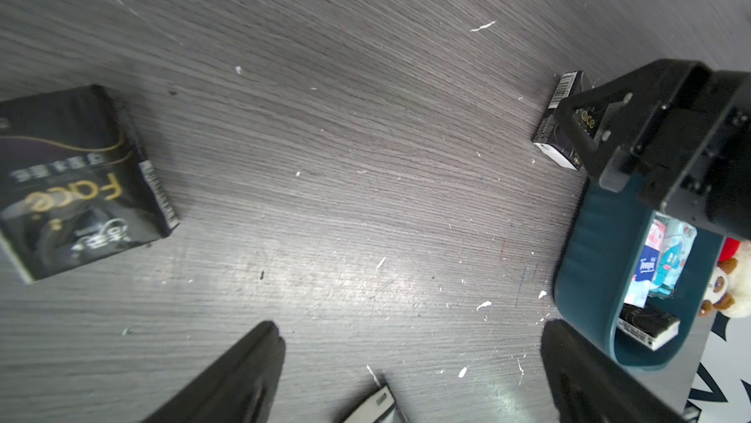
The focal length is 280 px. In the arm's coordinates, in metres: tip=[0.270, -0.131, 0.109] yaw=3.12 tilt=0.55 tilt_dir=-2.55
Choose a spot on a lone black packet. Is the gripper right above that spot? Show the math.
Lone black packet: pixel (82, 181)
Spot straight below the gripper: (339, 241)
Offset right in the picture ≈ -0.103 m
Offset up in the picture ≈ 0.048 m
Picture right, in the arm's axes = (cos(yaw), sin(yaw)) = (cos(3.12), sin(3.12)) = (-1.000, 0.022)
Picture up, in the arm's axes = (-sin(yaw), cos(yaw)) = (-0.022, -1.000)
Move = offset right * picture right + offset up * picture up = -0.103 * (-1.000, 0.022) + 0.048 * (-0.022, -1.000) = (0.102, -0.050) m
Target = tip + move = (0.270, -0.131) + (0.102, -0.050) = (0.372, -0.181) m
Distance to move = sqrt(0.102^2 + (-0.050)^2) = 0.114 m
Lined up (within 0.02 m)? 0.114 >= 0.02, so no
